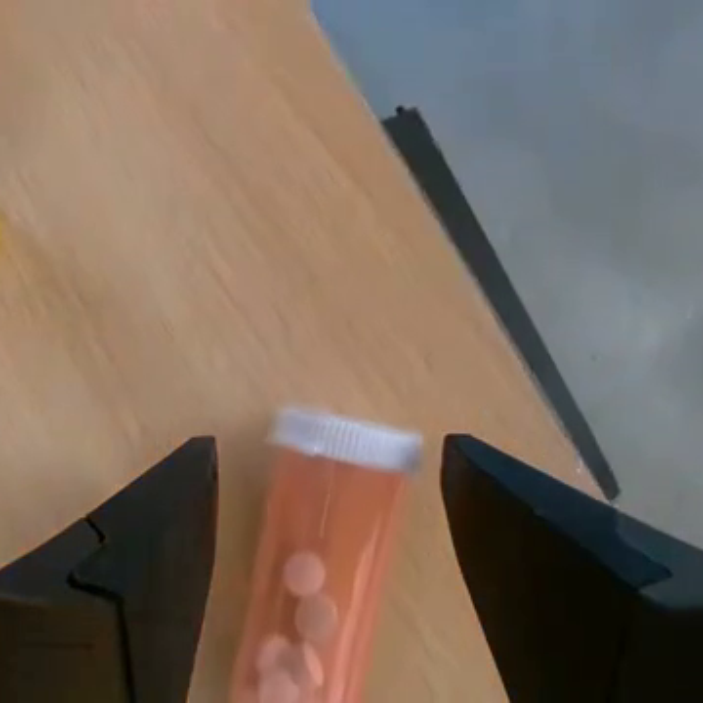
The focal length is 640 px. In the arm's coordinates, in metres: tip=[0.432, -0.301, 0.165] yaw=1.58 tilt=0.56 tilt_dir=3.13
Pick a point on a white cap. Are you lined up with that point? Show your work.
White cap: at (317, 432)
Spot straight below the gripper: (338, 462)
Offset right in the picture ≈ -0.003 m
Offset up in the picture ≈ 0.005 m
Picture right, in the arm's axes = (cos(yaw), sin(yaw)) = (cos(1.58), sin(1.58)) = (-0.009, 1.000)
Picture up, in the arm's axes = (-sin(yaw), cos(yaw)) = (-1.000, -0.009)
Move = offset right · picture right + offset up · picture up = -0.003 · (-0.009, 1.000) + 0.005 · (-1.000, -0.009) = (-0.005, -0.003) m
New position = tip + move = (0.432, -0.301) + (-0.005, -0.003) = (0.427, -0.304) m
Length of the move = √((-0.005)² + (-0.003)²) = 0.006 m
Lined up (within 0.02 m)? 0.006 < 0.02, so yes
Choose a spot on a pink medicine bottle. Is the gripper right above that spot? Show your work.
Pink medicine bottle: at (348, 459)
Spot straight below the gripper: (338, 462)
Offset right in the picture ≈ 0.002 m
Offset up in the picture ≈ 0.000 m
Picture right, in the arm's axes = (cos(yaw), sin(yaw)) = (cos(1.58), sin(1.58)) = (-0.009, 1.000)
Picture up, in the arm's axes = (-sin(yaw), cos(yaw)) = (-1.000, -0.009)
Move = offset right · picture right + offset up · picture up = 0.002 · (-0.009, 1.000) + 0.000 · (-1.000, -0.009) = (0.000, 0.002) m
New position = tip + move = (0.432, -0.301) + (0.000, 0.002) = (0.432, -0.299) m
Length of the move = √(0.000² + 0.002²) = 0.002 m
Lined up (within 0.02 m)? 0.002 < 0.02, so yes
